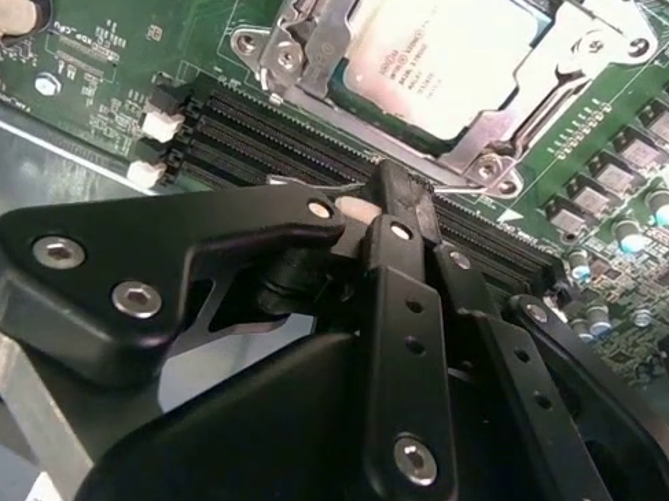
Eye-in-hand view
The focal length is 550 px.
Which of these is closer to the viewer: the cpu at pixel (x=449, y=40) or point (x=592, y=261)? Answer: cpu at pixel (x=449, y=40)
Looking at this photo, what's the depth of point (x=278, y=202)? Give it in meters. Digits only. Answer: 0.110
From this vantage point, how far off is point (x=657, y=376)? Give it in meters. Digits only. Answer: 0.229
